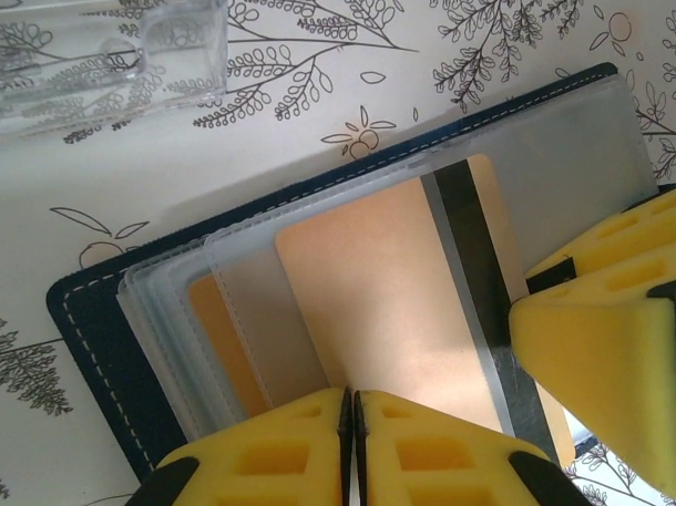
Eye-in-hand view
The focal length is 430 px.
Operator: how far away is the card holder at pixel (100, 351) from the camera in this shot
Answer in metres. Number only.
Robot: 0.090
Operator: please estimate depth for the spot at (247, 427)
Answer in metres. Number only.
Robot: 0.073
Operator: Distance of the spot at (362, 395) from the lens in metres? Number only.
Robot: 0.086
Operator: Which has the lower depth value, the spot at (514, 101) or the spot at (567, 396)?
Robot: spot at (567, 396)
